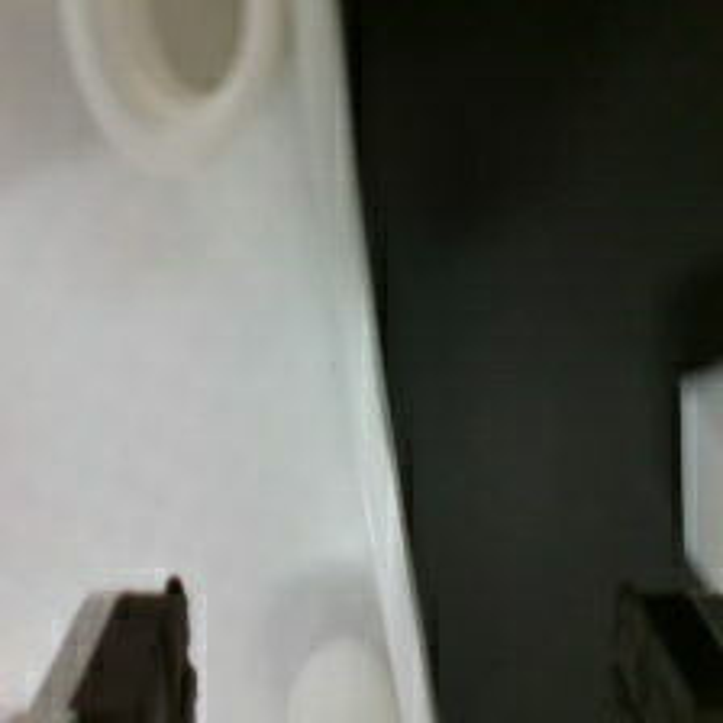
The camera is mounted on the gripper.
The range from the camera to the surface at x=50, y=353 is 12.0 cm.
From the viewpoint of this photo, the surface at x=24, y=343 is 11.9 cm away.
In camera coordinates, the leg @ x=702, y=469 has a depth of 13.7 cm.
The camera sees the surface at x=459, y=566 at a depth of 13.9 cm.
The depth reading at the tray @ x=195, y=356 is 12.2 cm.
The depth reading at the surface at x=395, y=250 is 12.0 cm.
